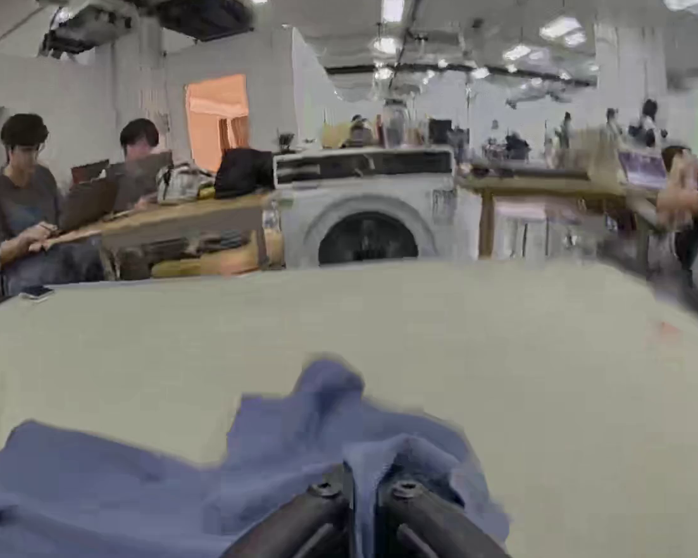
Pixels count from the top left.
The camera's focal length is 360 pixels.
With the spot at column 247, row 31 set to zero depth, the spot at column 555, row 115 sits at 3.9ft.
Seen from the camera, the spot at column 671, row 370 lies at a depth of 1.2ft.
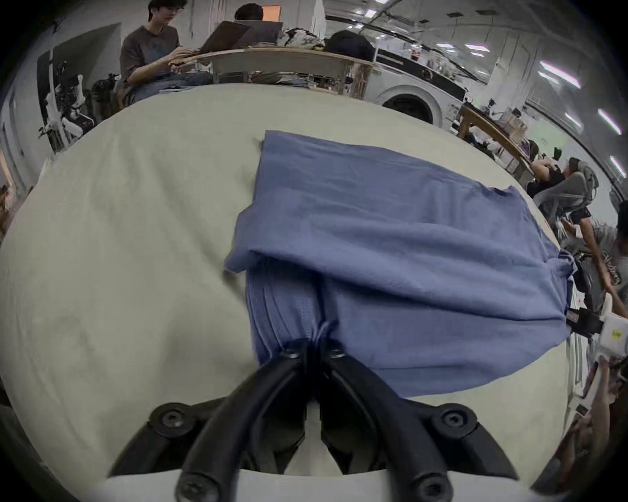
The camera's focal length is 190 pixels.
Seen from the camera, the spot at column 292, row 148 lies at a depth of 0.6ft.
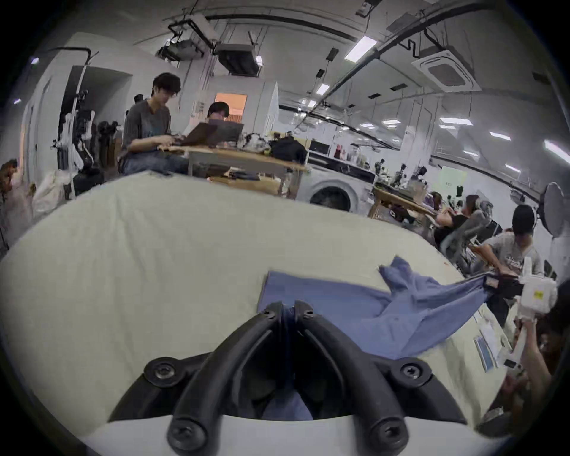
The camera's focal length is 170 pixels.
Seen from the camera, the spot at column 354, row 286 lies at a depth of 1.2ft.
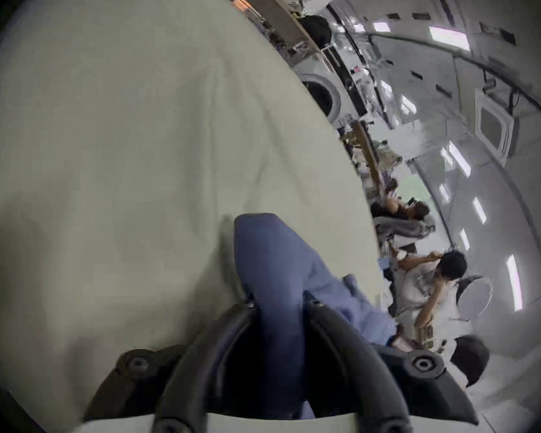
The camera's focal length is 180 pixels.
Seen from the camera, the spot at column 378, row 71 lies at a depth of 16.8ft.
